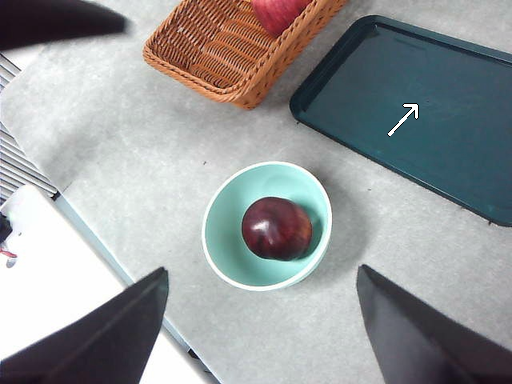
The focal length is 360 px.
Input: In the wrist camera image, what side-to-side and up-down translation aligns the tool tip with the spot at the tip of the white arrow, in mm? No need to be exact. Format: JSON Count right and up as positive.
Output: {"right_mm": 158, "up_mm": 19}
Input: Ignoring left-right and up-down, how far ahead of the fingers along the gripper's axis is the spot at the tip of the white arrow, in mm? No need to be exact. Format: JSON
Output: {"value_mm": 275}
